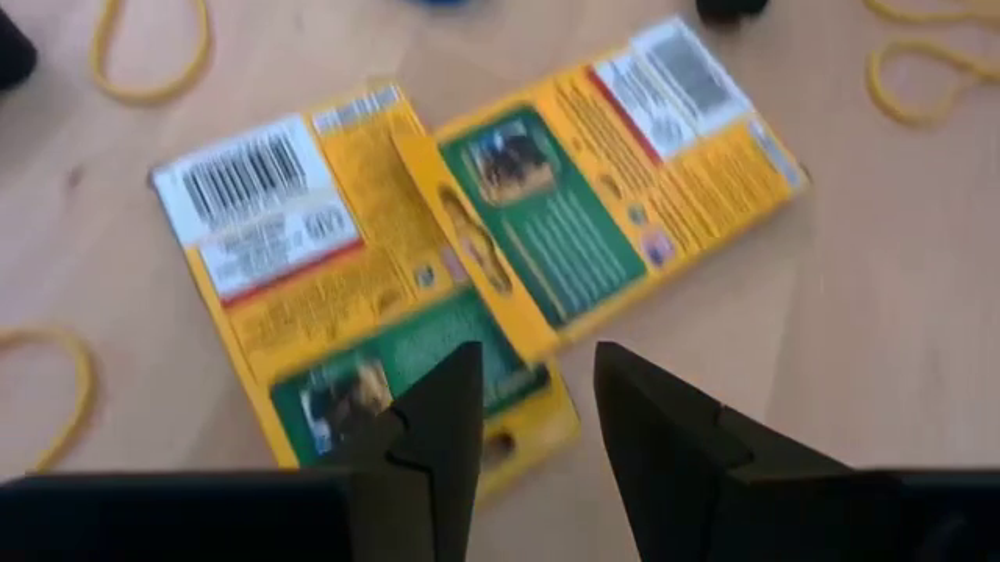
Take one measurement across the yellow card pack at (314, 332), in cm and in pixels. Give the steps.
True span ≈ 6.2 cm
Endpoints: (235, 369), (462, 265)
Span in pixels = √((462 - 235)² + (369 - 265)²) = 250 px
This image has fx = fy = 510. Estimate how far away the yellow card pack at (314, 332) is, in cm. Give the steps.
Distance from the camera = focal length × true span / span in pixels = 510 × 6.2 / 250 = 12.6 cm
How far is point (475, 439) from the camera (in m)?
0.087
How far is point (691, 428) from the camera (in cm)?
6.9
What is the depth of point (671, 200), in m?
0.149
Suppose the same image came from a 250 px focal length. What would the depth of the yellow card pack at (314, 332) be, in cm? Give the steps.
Distance from the camera = focal length × true span / span in pixels = 250 × 6.2 / 250 = 6.2 cm
